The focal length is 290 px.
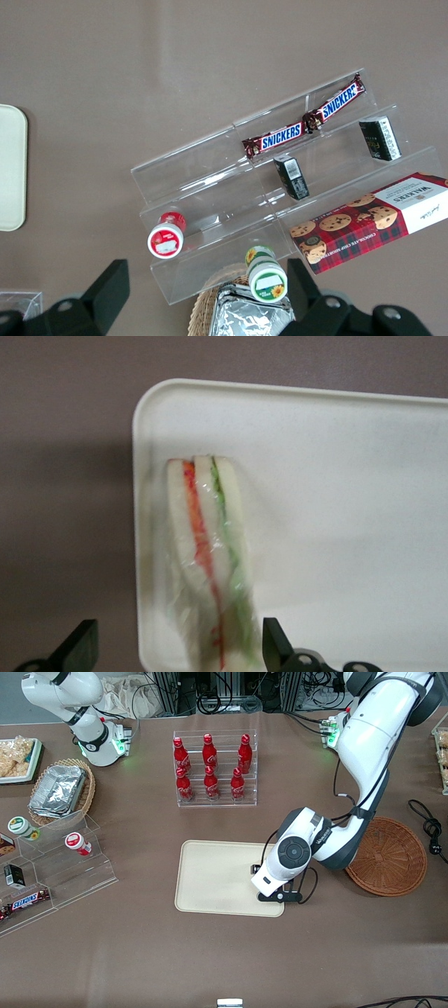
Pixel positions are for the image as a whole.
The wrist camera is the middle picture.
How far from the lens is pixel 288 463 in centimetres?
23.4

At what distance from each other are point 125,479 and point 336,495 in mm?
174

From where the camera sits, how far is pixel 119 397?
21.7cm

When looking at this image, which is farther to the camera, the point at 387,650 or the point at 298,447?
the point at 387,650

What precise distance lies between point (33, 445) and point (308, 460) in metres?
0.217

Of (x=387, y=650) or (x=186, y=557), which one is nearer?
(x=186, y=557)

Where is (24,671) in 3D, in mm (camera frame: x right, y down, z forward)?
(-67, 56, 95)

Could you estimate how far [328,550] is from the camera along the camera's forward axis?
255 millimetres

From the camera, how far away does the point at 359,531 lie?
0.252m

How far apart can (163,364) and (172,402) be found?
0.027 meters

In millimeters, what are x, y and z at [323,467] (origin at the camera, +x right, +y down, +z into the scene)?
(81, -30, 236)

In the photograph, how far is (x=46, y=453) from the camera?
0.225 meters

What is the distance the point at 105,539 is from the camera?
24.5cm

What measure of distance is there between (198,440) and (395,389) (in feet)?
0.511

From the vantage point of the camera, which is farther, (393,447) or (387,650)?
(387,650)

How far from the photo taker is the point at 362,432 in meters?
0.230

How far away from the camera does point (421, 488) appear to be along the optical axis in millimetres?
244
